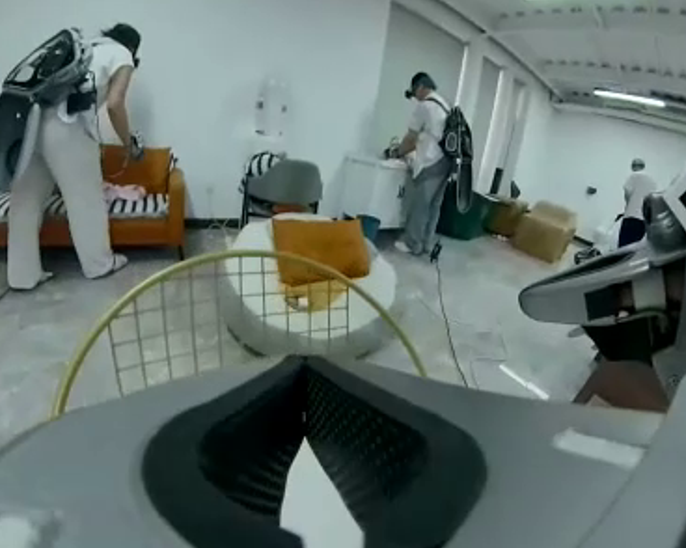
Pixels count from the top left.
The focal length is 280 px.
If I'm looking through this camera, how far away is the spot at column 217, row 97? Answer in a sentence.
Answer: It's about 183 centimeters away.
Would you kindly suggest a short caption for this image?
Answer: People with backpack devices working in a white room
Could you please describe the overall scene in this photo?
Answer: The photo shows a bright room with white walls where several people are busy, at least two of them wearing large backpack-like devices and headgear. There is an orange sofa with striped fabric, a round white seat with an orange cushion, a grey chair, a white cabinet and some cardboard boxes. A grey device with a dark opening fills the foreground, with a gold wire frame just behind it.
camera to the spot at column 517, row 69 distance pls
Answer in a sentence.
Answer: It's 367 centimeters away.
Tell me the distance from the camera to the person at pixel column 60, row 150. Answer in a sentence.
Answer: The camera is 81 centimeters from the person at pixel column 60, row 150.
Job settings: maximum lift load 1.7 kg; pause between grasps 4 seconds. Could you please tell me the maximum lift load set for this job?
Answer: The maximum lift load is set to 1.7 kg.
